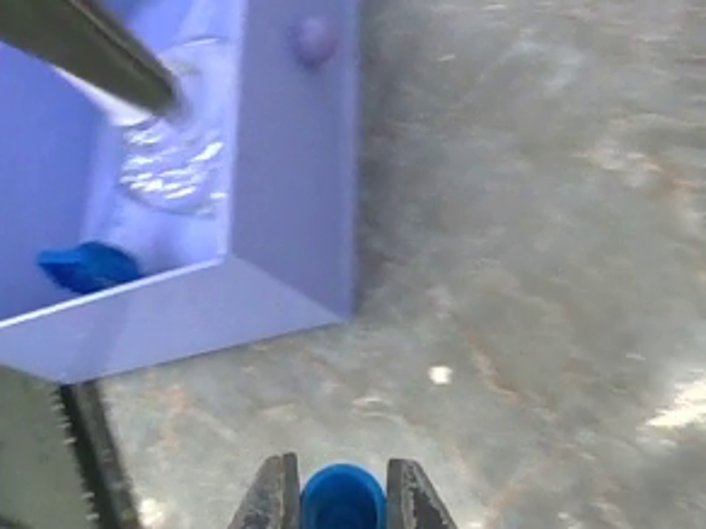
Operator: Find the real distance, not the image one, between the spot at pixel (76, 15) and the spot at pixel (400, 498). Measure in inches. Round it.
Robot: 5
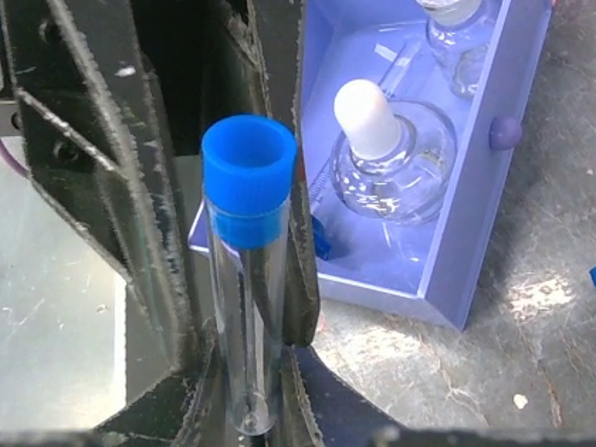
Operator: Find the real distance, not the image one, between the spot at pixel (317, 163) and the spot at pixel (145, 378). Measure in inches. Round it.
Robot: 8
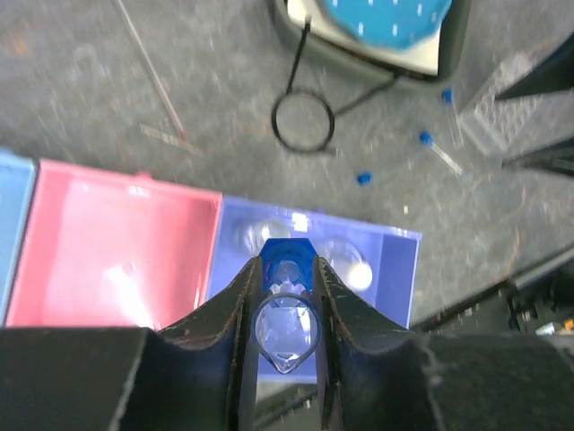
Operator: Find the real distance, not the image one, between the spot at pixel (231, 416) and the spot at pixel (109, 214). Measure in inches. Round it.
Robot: 14
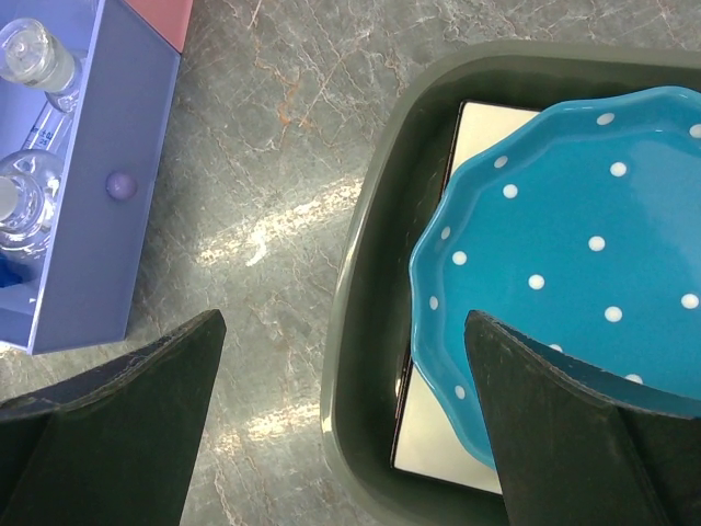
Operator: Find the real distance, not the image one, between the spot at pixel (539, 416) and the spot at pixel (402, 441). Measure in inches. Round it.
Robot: 6
